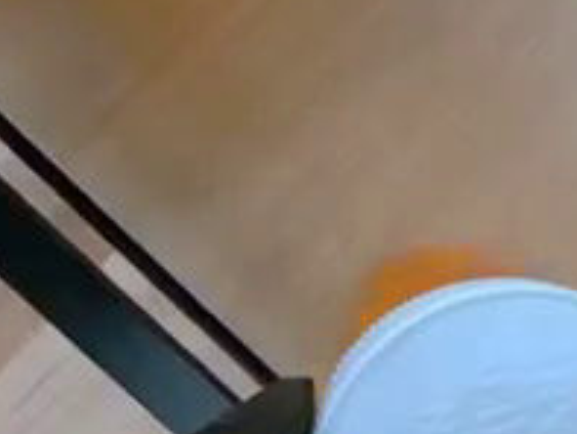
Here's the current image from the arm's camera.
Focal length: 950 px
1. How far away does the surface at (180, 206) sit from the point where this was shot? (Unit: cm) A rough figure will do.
roughly 18 cm
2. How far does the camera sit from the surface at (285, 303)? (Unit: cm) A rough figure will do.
roughly 18 cm
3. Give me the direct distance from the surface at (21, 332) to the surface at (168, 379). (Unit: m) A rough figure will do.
roughly 0.19 m
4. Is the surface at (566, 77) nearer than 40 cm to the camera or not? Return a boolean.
true
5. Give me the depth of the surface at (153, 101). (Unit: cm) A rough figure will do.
roughly 17 cm
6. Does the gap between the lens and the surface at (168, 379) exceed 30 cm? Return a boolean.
false
